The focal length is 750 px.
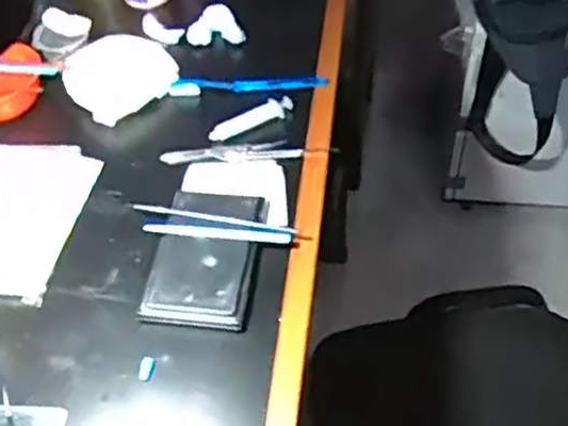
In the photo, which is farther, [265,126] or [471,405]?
[471,405]

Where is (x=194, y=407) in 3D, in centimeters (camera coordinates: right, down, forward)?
(-7.7, 16.8, 64.5)

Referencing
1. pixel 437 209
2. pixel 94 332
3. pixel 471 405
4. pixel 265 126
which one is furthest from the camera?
pixel 437 209

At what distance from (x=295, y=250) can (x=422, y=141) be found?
99.1 cm

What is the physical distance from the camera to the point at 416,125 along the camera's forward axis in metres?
1.62

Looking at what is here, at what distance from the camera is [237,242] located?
28.50 inches

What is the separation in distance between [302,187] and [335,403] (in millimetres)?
360

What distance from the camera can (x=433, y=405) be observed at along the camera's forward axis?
1028mm

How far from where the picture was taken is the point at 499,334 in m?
1.06

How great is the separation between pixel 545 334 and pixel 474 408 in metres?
0.15

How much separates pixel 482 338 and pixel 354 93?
417 millimetres

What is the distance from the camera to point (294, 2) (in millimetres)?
1129

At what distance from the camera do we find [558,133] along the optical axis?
1.59 m

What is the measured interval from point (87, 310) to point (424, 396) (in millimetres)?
525

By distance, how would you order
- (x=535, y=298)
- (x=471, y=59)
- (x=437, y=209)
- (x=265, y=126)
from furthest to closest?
1. (x=437, y=209)
2. (x=471, y=59)
3. (x=535, y=298)
4. (x=265, y=126)

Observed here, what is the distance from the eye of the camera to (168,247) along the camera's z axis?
0.72m

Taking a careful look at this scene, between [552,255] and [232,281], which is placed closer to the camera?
[232,281]

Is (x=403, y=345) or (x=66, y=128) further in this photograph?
(x=403, y=345)

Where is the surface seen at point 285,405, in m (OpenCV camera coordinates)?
(0.001, 0.163, 0.637)

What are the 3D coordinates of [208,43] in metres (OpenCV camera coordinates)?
(-0.097, -0.218, 0.962)

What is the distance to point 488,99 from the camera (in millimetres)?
1541

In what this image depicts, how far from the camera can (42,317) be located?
700 millimetres

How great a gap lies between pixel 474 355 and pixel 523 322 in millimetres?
101
